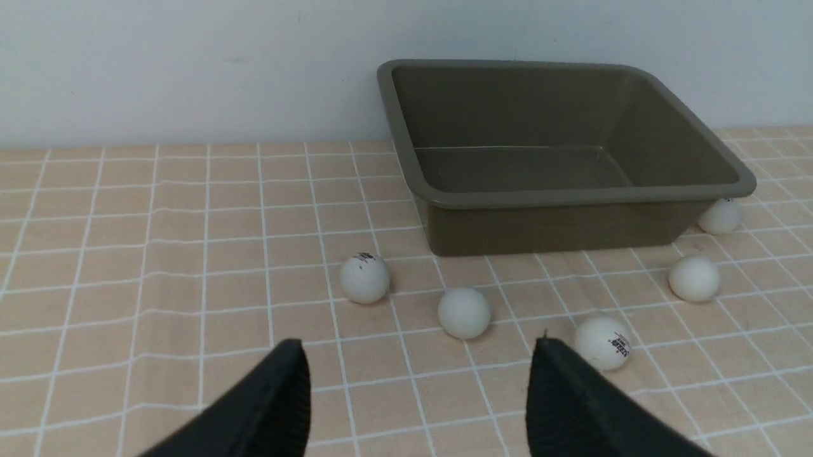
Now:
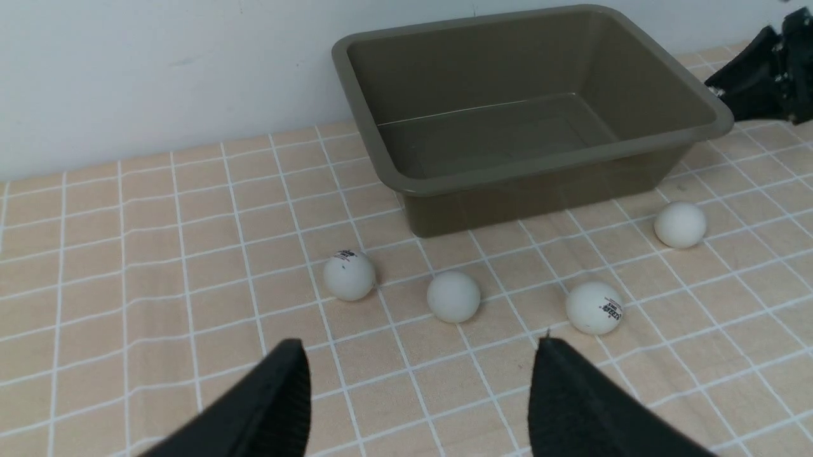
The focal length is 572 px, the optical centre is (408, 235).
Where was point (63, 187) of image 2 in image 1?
[100, 160]
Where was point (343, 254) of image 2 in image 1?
[362, 255]
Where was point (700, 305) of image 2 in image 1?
[708, 358]
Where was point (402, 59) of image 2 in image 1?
[441, 89]
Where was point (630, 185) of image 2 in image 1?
[648, 235]
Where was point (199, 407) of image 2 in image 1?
[200, 387]
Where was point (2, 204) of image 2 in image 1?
[40, 168]
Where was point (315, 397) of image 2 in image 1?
[315, 390]
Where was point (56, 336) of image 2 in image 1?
[71, 295]
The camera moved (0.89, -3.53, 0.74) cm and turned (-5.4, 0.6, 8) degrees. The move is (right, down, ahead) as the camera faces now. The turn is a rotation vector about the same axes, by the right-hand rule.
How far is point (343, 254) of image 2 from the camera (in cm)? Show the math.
Same point in image 1: (362, 255)
Lens distortion: small
Corrected for the turn = (362, 255) rotated by (5.4, -0.6, -8) degrees = (355, 208)
Shift in y = 208 - 254 = -46 px
Pixels from centre = 208 - 235 = -27 px
Depth = (focal length · move down - pixels from centre · move ahead) / shift = (572 · (-3.53) - (-27) · 0.74) / (-46) = (-2019.16 - (-19.98)) / (-46) = -1999.18 / (-46) = 43.5 cm
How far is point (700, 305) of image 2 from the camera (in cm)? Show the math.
Same point in image 1: (708, 358)
Lens distortion: small
Corrected for the turn = (708, 358) rotated by (5.4, -0.6, -8) degrees = (707, 261)
Shift in y = 261 - 305 = -44 px
Pixels from centre = 261 - 235 = 26 px
Depth = (focal length · move down - pixels from centre · move ahead) / shift = (572 · (-3.53) - 26 · 0.74) / (-44) = (-2019.16 - 19.24) / (-44) = -2038.4 / (-44) = 46.3 cm
